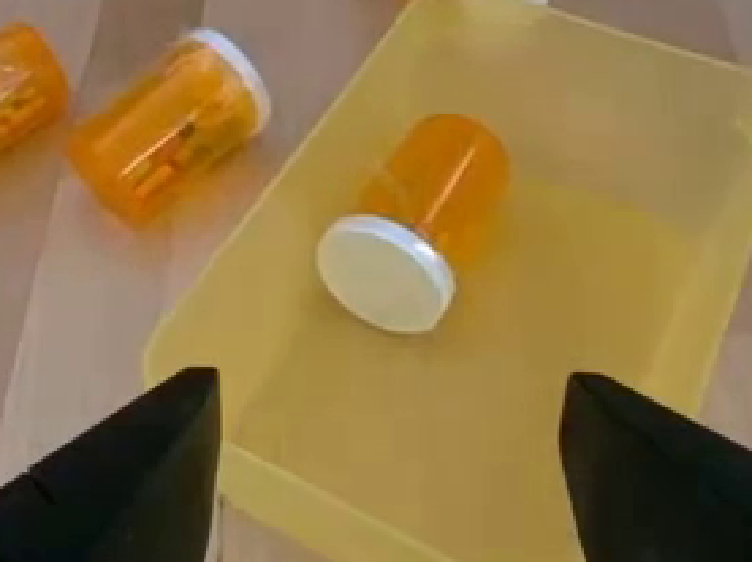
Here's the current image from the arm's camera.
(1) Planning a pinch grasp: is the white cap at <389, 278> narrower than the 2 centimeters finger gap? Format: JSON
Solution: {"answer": false}
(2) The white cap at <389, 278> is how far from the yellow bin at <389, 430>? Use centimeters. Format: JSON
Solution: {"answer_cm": 4.8}
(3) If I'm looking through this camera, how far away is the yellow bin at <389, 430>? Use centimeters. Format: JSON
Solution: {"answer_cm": 27.7}
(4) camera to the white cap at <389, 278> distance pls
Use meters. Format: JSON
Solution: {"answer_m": 0.279}
